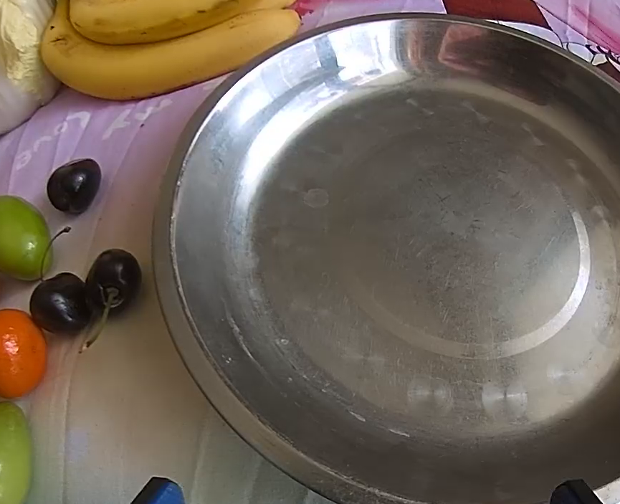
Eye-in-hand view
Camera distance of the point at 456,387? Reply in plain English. Seen from the camera, the point at 456,387 lies at a depth of 14.3 centimetres.
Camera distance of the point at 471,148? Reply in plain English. Seen from the camera, the point at 471,148 lies at a depth of 20.1 centimetres.
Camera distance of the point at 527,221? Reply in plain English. Seen from the camera, the point at 527,221 lies at a depth of 17.7 centimetres.
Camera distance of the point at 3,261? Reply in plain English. Seen from the camera, the point at 3,261 lies at a depth of 17.8 centimetres.
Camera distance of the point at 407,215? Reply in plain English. Seen from the camera, the point at 407,215 lies at a depth of 18.4 centimetres.
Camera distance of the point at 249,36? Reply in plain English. Seen from the camera, the point at 249,36 lies at a depth of 25.0 centimetres.
